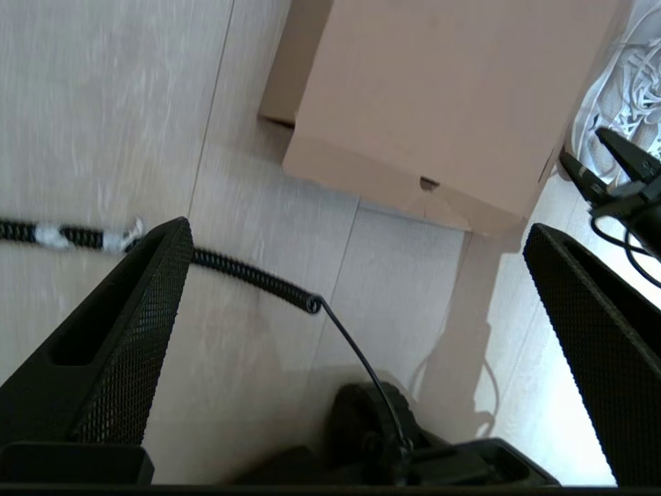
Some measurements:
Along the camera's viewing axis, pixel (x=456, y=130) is 45.8 cm out.
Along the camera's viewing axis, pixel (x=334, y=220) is 58.7 cm out.
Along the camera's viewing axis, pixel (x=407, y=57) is 41.5 cm out.
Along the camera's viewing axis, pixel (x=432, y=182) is 46.9 cm out.
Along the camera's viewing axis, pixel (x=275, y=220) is 55.7 cm out.
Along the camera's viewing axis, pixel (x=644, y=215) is 52.4 cm out.
